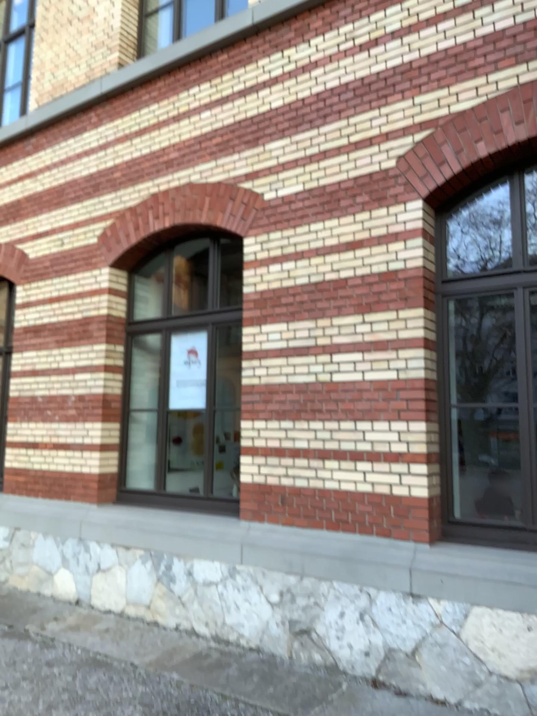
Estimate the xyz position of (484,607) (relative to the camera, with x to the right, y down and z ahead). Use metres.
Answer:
(1.30, 1.54, 3.59)

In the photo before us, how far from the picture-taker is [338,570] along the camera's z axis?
413 cm

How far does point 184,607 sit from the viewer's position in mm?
4898

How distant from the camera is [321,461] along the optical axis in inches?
174

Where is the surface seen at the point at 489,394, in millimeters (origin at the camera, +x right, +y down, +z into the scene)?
(1565, 311, 4211)

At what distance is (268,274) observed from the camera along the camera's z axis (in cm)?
489

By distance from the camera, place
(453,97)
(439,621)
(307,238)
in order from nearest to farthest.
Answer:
(439,621)
(453,97)
(307,238)

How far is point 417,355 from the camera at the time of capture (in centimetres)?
408

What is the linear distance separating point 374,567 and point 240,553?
1.10 m

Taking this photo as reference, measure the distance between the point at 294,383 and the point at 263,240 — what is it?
4.05 ft

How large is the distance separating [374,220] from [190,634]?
337 cm

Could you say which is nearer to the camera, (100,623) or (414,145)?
(414,145)

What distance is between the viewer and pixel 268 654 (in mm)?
4094

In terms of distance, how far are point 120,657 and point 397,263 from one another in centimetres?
335

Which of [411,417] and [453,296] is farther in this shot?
[453,296]

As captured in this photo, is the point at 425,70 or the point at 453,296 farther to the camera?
the point at 453,296

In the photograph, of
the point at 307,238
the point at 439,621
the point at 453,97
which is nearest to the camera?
the point at 439,621

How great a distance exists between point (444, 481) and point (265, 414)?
144 cm

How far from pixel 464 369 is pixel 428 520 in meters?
1.27

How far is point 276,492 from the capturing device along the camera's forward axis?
15.1ft

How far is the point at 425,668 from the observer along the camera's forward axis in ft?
12.2

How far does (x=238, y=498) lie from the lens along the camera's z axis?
4.83m

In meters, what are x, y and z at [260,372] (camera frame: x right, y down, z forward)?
(-0.06, 0.18, 4.82)
